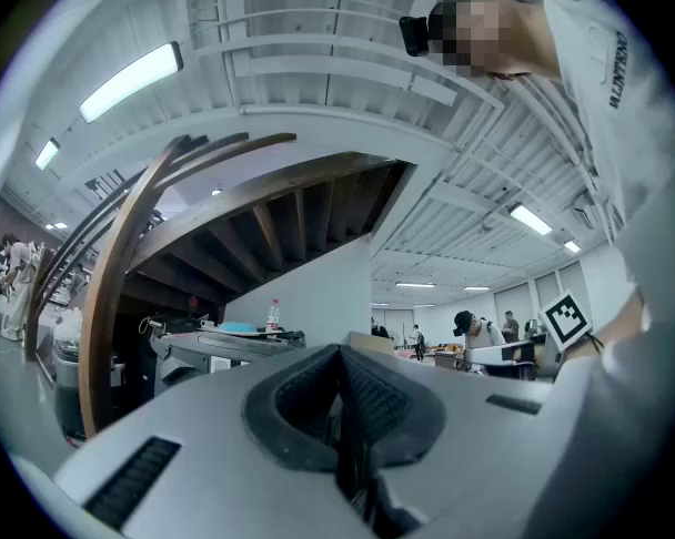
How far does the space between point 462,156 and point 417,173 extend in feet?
1.25

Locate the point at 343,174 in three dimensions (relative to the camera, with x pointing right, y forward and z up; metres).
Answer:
(0.041, 1.010, 0.624)

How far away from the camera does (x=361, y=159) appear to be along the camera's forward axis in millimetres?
1047

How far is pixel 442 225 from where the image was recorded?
2.24 m

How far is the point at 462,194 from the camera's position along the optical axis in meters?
1.52

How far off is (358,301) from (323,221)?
1.12 metres

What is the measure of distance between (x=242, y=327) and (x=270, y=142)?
1162 mm

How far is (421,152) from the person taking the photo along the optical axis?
3.339 ft

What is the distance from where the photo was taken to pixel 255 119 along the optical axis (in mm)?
810

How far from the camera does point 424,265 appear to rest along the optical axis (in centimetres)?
354.0

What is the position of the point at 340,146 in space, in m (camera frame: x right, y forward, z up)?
(0.022, 1.043, 0.885)

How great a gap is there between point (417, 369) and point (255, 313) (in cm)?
199.2

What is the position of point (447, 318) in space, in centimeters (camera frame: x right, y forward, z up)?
(344.2, 461.4, -156.2)

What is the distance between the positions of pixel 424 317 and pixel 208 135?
595.7cm

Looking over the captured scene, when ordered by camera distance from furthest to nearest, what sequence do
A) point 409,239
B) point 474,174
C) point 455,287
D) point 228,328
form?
point 455,287 → point 409,239 → point 474,174 → point 228,328

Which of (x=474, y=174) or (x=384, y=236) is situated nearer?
(x=474, y=174)

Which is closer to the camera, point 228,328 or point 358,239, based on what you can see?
point 228,328

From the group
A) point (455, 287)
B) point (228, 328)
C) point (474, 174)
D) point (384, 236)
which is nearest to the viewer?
point (228, 328)

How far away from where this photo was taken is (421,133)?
2.896 feet

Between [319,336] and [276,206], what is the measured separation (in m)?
1.46

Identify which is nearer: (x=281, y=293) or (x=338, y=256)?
(x=281, y=293)

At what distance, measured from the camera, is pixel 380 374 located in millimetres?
78

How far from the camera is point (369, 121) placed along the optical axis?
2.793 feet
